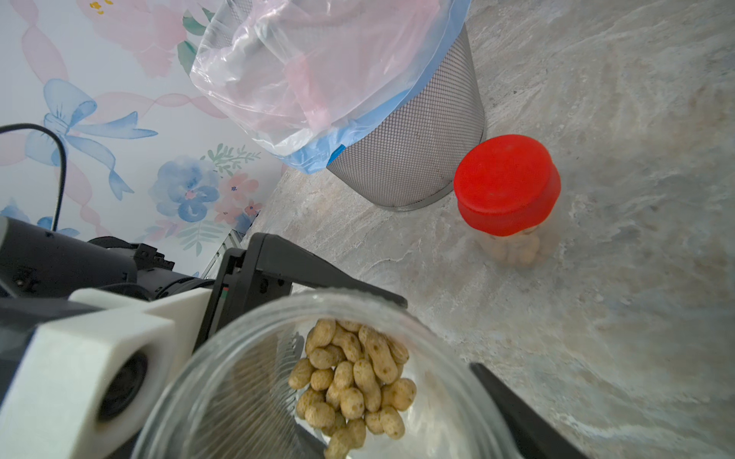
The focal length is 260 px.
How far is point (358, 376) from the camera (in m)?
0.13
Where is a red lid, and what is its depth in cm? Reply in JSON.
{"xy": [506, 177], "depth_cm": 19.1}
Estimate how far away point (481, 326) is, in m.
0.28
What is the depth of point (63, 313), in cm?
7.7
